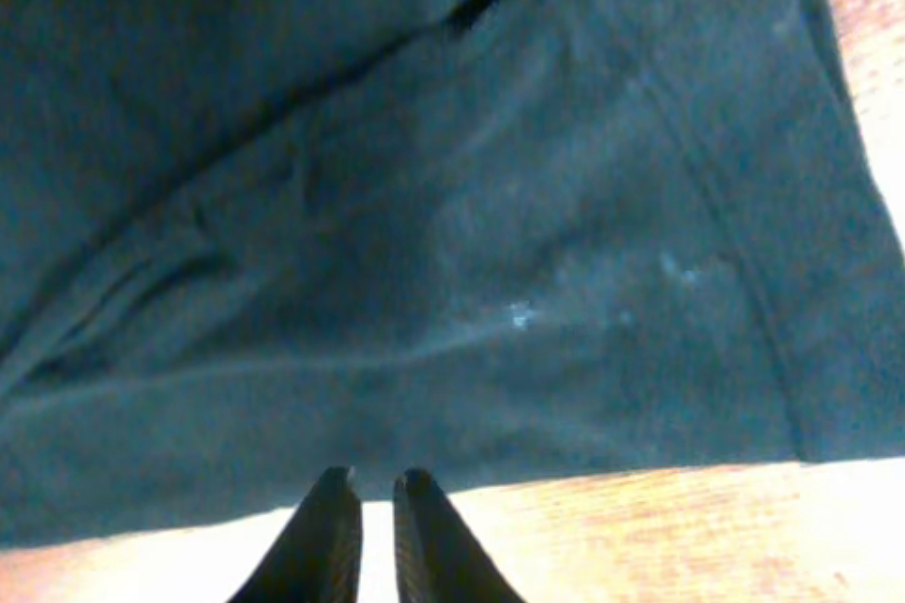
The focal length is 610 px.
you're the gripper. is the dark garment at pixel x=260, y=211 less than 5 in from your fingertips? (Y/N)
Y
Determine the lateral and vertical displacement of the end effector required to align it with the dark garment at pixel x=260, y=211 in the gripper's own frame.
1.2 in to the left, 0.8 in up
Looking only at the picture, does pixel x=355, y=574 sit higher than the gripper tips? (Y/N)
N
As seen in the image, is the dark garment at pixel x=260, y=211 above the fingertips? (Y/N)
Y
